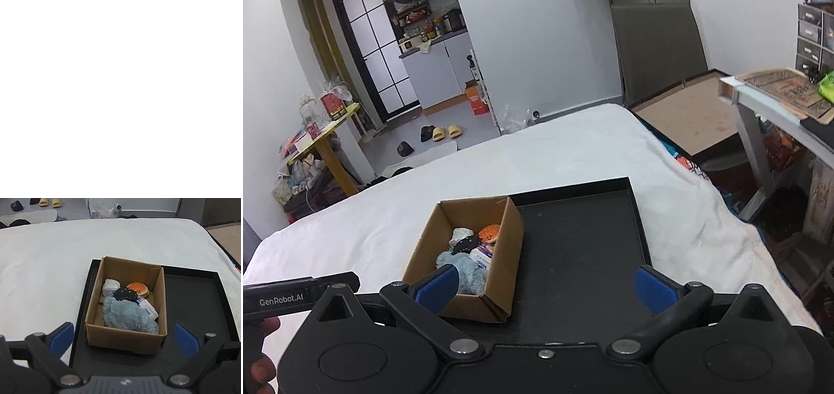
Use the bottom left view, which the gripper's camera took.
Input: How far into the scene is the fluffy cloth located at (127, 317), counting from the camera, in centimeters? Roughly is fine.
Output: 38cm
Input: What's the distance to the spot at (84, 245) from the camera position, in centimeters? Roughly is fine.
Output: 64cm
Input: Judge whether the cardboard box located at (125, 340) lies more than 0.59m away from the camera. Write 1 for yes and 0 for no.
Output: 0
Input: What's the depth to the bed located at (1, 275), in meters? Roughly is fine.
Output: 0.51m
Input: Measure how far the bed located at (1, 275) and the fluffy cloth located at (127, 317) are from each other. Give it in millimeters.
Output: 431mm
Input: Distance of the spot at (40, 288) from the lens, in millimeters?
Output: 497mm
